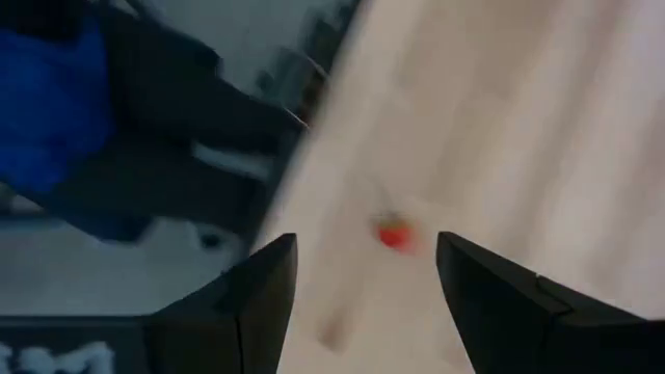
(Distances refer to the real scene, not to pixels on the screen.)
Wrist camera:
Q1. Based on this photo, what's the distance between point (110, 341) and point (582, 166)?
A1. 27.1 centimetres

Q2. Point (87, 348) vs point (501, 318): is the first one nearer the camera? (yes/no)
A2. Yes

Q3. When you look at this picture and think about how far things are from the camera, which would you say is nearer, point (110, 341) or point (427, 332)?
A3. Point (110, 341)

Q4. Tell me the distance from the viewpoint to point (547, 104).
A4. 23.5 centimetres

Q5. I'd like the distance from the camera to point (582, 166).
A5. 22.5 centimetres

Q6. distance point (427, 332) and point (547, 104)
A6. 18.3 centimetres

